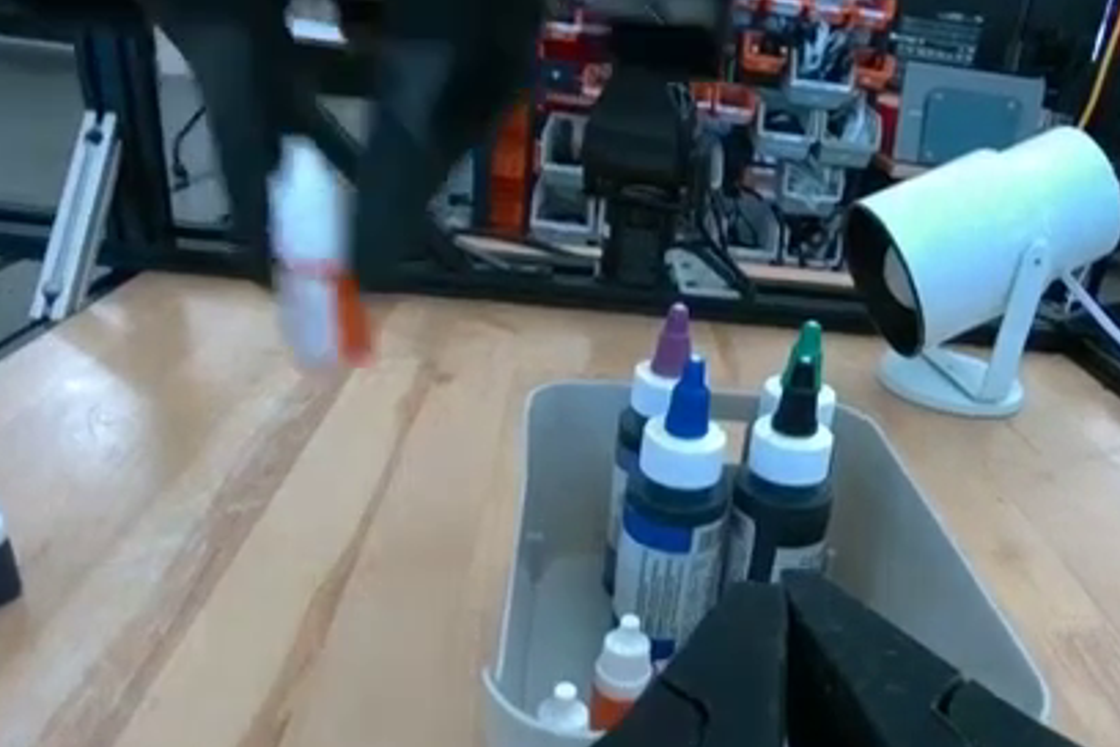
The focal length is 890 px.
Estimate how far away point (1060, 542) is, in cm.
46.0
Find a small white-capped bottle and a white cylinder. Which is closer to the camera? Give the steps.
Small white-capped bottle: at (325, 325), depth ~ 19.9 cm
White cylinder: at (942, 229), depth ~ 53.7 cm
Comparison: 19.9 < 53.7
Answer: small white-capped bottle
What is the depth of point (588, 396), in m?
0.353
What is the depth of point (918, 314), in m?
0.551
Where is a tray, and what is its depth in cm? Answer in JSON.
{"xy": [899, 567], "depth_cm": 32.1}
